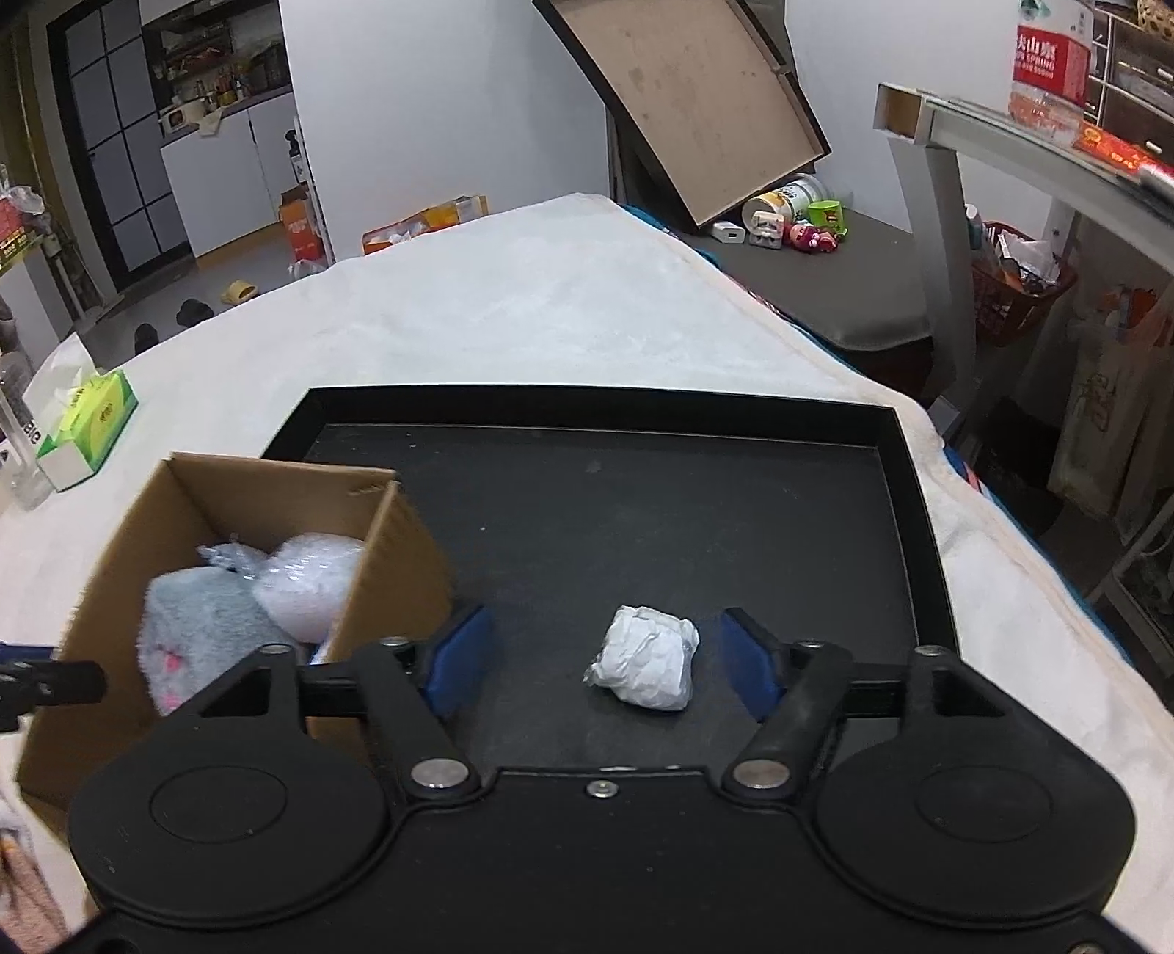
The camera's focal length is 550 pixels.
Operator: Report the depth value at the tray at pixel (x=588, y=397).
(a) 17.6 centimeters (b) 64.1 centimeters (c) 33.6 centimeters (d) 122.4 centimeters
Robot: c
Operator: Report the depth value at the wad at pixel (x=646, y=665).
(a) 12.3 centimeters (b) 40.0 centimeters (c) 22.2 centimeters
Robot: c
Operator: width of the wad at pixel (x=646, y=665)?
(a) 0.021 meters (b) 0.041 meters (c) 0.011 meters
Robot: b
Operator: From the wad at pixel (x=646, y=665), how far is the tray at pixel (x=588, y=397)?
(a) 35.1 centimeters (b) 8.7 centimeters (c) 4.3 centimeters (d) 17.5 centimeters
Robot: d
